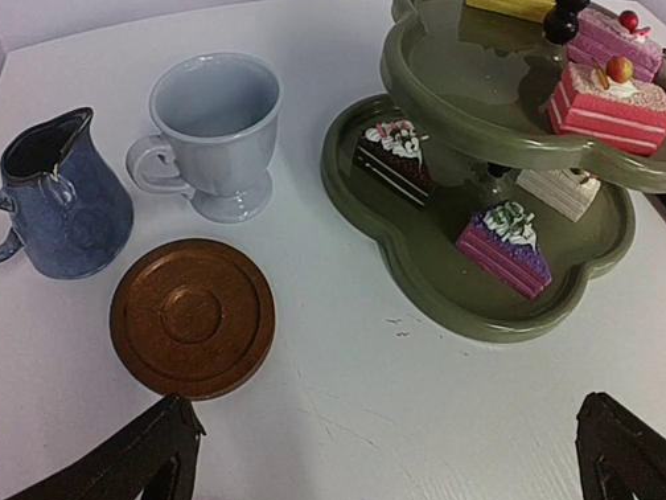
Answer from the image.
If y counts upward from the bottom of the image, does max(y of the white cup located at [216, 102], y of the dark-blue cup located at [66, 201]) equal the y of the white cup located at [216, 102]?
Yes
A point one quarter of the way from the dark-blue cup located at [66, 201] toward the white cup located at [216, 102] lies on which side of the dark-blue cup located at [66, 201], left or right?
Right
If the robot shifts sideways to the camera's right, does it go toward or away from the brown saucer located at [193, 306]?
Away from
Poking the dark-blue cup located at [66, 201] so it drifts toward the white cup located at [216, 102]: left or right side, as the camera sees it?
Left
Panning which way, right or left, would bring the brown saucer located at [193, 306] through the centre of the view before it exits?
Left
